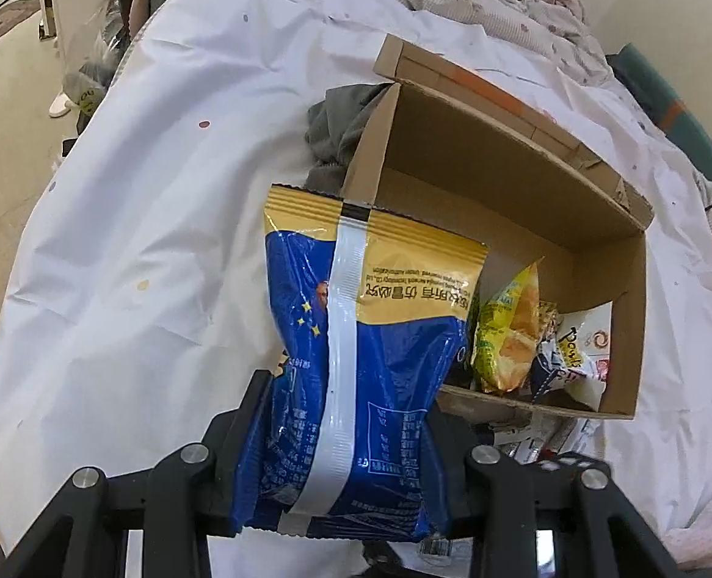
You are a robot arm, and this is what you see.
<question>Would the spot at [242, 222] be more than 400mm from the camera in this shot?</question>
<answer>Nope.</answer>
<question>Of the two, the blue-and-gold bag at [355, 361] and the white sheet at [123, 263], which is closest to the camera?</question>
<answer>It looks like the blue-and-gold bag is nearer.</answer>
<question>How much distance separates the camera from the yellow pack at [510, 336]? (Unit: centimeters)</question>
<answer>Depth: 25.2cm.</answer>
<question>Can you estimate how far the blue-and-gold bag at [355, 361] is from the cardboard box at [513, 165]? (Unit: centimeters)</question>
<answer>~24.8cm</answer>
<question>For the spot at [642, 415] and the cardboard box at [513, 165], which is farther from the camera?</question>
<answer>The spot at [642, 415] is the farther one.</answer>
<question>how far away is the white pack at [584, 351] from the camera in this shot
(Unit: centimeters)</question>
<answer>Somewhere near 29.6cm.</answer>
